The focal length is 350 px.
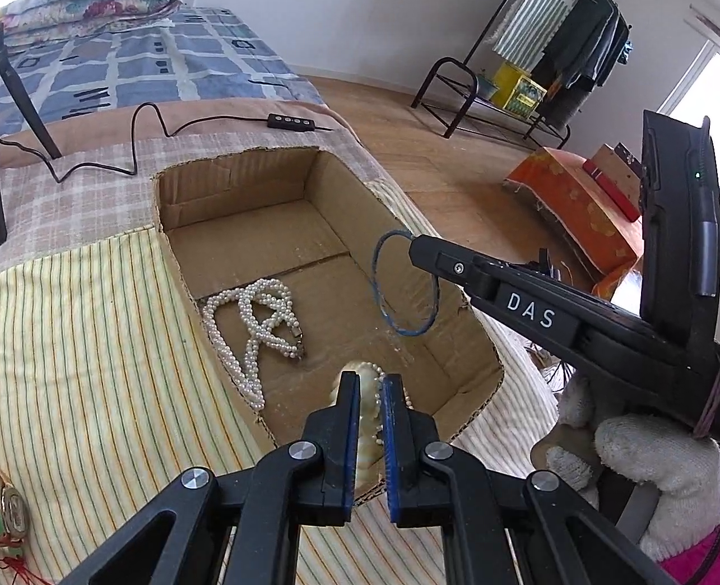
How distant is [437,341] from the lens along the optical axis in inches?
10.89

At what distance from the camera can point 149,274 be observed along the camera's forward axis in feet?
0.758

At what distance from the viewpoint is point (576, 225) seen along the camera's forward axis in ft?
4.202

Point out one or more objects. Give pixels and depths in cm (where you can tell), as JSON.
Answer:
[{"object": "open cardboard box", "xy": [345, 177], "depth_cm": 30.4}, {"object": "pale green bead bracelet", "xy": [365, 407]}, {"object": "long pearl necklace", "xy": [256, 323]}]

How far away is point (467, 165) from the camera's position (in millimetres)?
1478

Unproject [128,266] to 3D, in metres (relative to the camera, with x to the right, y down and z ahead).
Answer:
(-0.182, -0.021, 0.227)

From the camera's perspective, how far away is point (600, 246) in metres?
1.212

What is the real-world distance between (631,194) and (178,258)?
186.2 centimetres

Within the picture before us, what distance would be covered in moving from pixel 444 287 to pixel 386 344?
64 mm

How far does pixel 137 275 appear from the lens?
0.742 ft

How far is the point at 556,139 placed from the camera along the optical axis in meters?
2.466

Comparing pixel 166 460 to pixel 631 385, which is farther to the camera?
pixel 166 460

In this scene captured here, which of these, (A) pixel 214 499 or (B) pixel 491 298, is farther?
(B) pixel 491 298

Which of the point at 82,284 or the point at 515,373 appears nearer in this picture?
the point at 82,284

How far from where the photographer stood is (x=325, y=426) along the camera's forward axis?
0.088 meters

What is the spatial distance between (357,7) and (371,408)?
181.2 centimetres

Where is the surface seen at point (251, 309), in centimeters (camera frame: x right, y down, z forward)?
(-7.5, 1.2, 23.3)

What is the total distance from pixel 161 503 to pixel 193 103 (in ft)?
1.655
